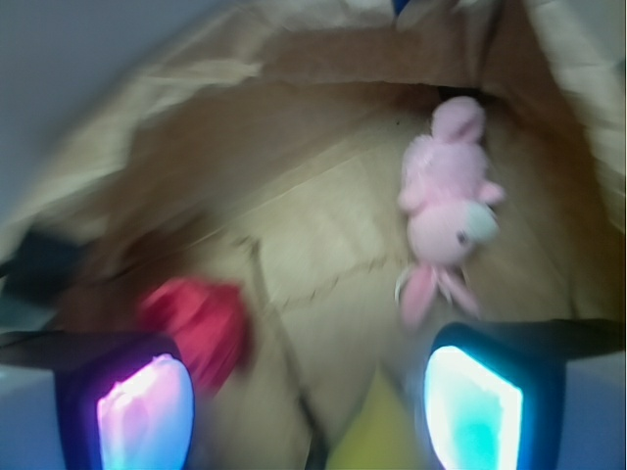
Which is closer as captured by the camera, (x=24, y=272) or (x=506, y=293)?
(x=24, y=272)

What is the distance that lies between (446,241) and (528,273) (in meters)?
0.07

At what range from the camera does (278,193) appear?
0.653 ft

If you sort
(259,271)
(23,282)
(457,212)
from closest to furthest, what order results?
1. (23,282)
2. (457,212)
3. (259,271)

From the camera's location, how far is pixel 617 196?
8.9cm

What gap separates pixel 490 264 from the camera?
0.17 m

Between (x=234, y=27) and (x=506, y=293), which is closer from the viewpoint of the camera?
(x=234, y=27)

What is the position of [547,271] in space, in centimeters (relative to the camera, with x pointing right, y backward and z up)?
(13.8, -17.0, -1.8)

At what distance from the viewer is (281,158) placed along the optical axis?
19.4cm

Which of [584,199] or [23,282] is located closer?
[23,282]

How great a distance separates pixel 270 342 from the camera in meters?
0.19

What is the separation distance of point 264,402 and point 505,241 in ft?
0.54

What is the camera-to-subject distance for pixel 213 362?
0.499 ft

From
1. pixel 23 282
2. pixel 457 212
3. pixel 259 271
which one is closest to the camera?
pixel 23 282

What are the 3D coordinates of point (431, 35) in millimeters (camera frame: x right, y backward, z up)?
(52, -120, 80)

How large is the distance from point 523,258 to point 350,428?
5.28 inches

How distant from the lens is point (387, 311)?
7.09 inches

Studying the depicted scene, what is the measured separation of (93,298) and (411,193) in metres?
0.19

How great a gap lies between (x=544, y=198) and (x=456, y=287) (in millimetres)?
75

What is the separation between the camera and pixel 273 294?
19.1cm

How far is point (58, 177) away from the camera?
0.11 m

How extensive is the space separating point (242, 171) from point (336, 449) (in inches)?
6.51

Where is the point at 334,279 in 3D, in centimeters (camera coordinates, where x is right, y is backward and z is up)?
(2.1, -18.7, -2.3)
